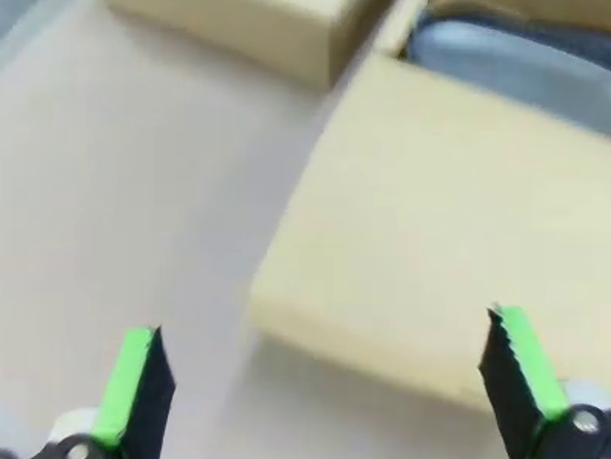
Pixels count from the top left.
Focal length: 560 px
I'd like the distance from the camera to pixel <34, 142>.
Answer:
41.8cm
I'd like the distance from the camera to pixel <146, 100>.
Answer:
43.2cm
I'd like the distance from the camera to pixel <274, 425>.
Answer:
33.5cm
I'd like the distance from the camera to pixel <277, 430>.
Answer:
33.5cm
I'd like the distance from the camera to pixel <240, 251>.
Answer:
38.1cm
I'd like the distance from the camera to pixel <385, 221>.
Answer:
27.7cm
